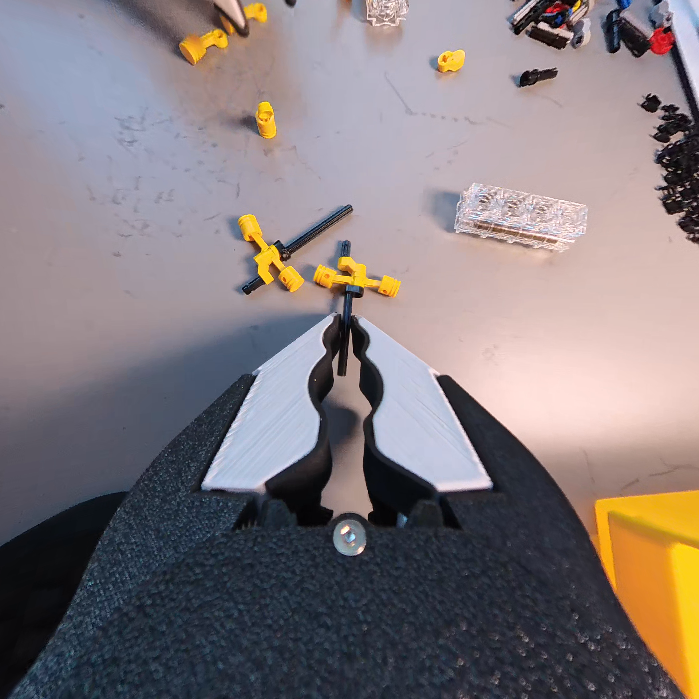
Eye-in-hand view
1. Looking at this photo, is the surface at (x=170, y=462) or the surface at (x=426, y=644) farther from where the picture was taken? Reply in plain English.
The surface at (x=170, y=462) is further.
2. Distance, the surface at (x=589, y=197) to the surface at (x=690, y=198)? Reply in plain English.
I get 7 cm.
3. what is distance of the surface at (x=158, y=94) to the camera
Reply in plain English.
The camera is 16 cm from the surface at (x=158, y=94).
4. Where along the depth axis is the surface at (x=117, y=320), counting from the camera? Reply in plain English.
It's roughly 15 cm from the lens.
5. How far apart, point to point, are the surface at (x=158, y=94) and the surface at (x=611, y=470)? Reply in plain English.
~33 cm
